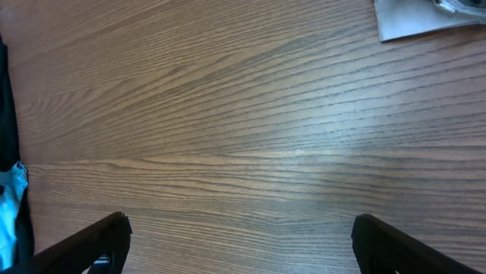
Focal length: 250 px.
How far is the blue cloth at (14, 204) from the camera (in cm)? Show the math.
Physical span ≈ 17.7 cm
Endpoints: (14, 165), (14, 259)
Span in pixels = 259 - 165 = 94 px
Distance = focal length * physical span / span in pixels = 250 * 17.7 / 94 = 47.1 cm
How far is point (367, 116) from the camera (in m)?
0.235
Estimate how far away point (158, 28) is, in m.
0.345
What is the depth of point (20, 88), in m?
0.499
